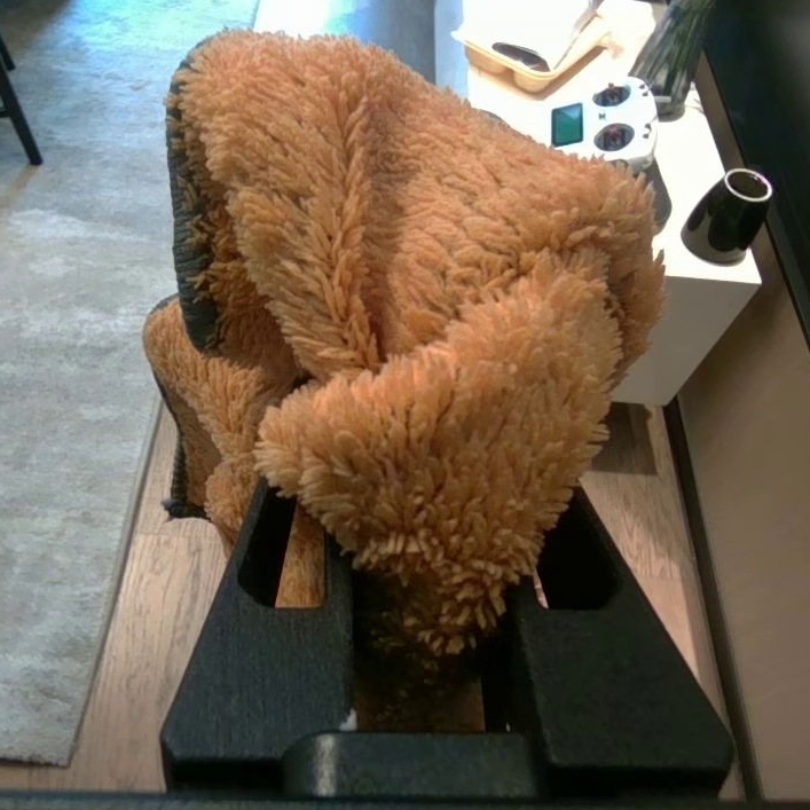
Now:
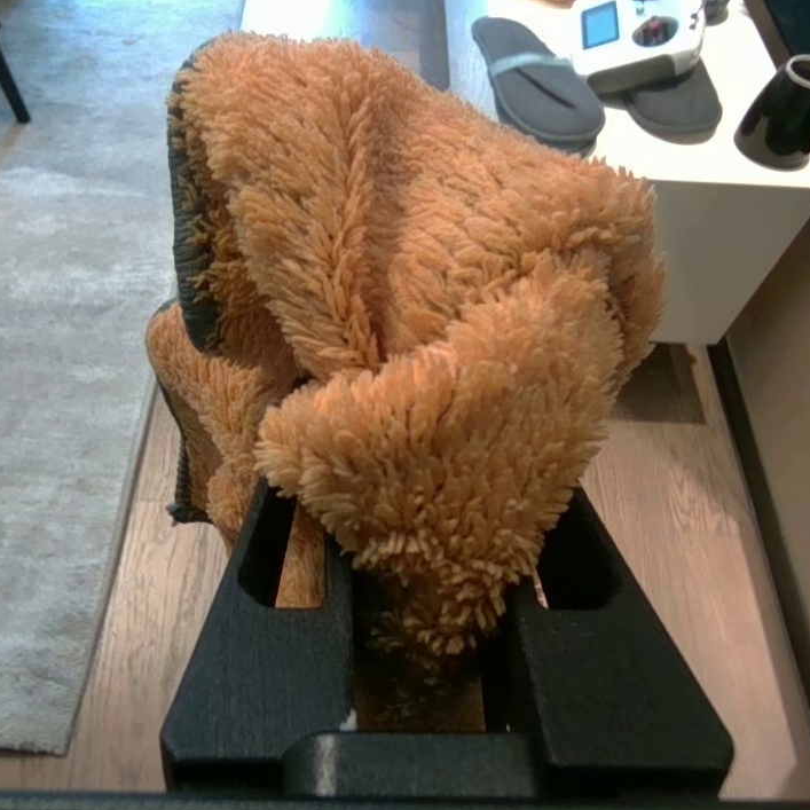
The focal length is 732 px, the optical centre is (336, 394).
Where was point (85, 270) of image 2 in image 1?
[92, 312]
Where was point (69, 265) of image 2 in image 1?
[77, 307]
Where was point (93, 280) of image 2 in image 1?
[99, 322]
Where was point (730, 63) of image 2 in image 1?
[679, 166]
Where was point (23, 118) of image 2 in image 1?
[35, 160]
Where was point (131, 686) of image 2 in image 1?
[128, 706]
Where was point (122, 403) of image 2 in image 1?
[124, 442]
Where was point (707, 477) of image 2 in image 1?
[655, 524]
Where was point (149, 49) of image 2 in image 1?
[155, 95]
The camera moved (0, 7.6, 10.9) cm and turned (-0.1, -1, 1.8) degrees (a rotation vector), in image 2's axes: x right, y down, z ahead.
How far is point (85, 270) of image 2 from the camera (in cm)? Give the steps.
Match in image 1: (92, 312)
Lens distortion: small
Without the rotation = (92, 312) rotated by (0.1, 1, -1.8) degrees = (104, 319)
Shift in y = 319 - 270 = 49 px
Pixels from centre = 319 - 394 = -75 px
Depth = (focal length · move down - pixels from centre · move ahead) / shift = (732 · 7.6 - (-75) · 10.9) / 49 = (5563.2 - (-817.5)) / 49 = 6380.7 / 49 = 130.2 cm
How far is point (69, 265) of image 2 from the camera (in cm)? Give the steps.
Match in image 1: (77, 307)
Lens distortion: small
Without the rotation = (77, 307) rotated by (0.1, 1, -1.8) degrees = (89, 314)
Shift in y = 314 - 265 = 49 px
Pixels from centre = 314 - 394 = -80 px
Depth = (focal length · move down - pixels from centre · move ahead) / shift = (732 · 7.6 - (-80) · 10.9) / 49 = (5563.2 - (-872)) / 49 = 6435.2 / 49 = 131.3 cm
